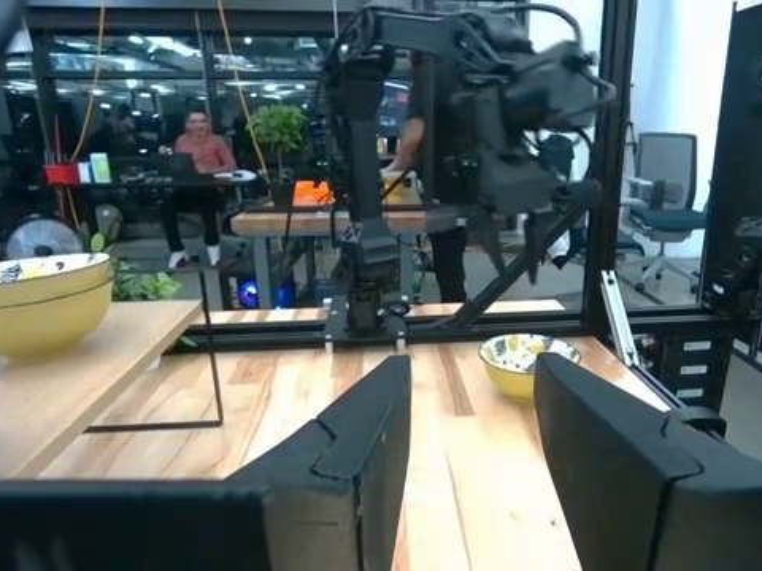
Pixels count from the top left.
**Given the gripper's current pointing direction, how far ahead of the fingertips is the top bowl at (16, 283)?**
Still 22.8 centimetres.

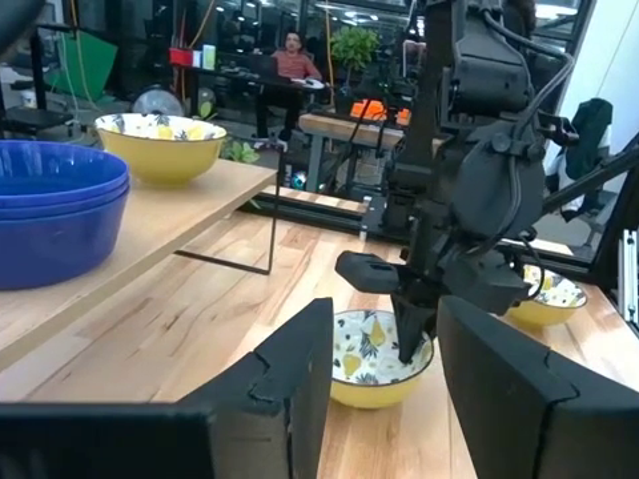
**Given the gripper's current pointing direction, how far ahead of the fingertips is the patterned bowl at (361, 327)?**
Still 28.6 centimetres.

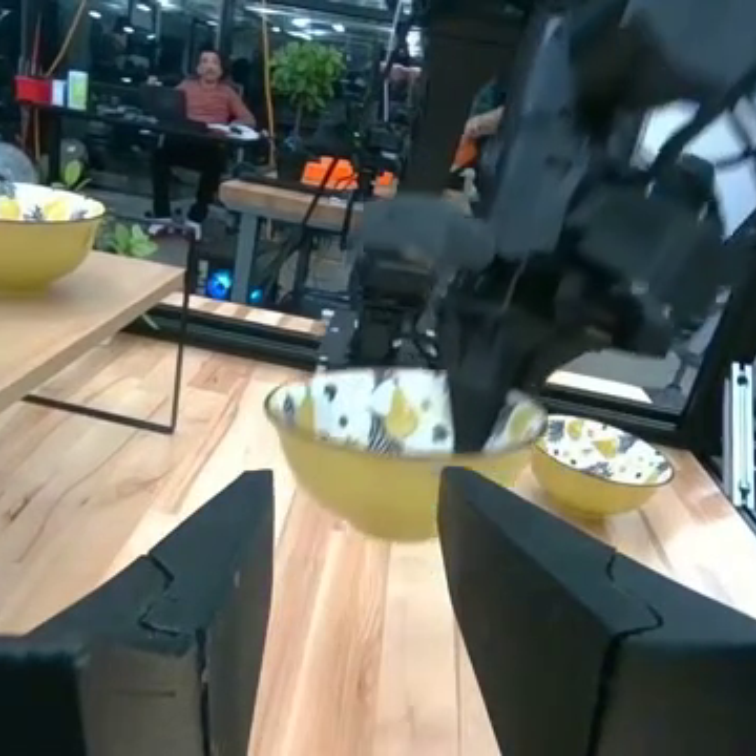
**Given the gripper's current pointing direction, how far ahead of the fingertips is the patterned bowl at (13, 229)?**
Still 29.3 centimetres.

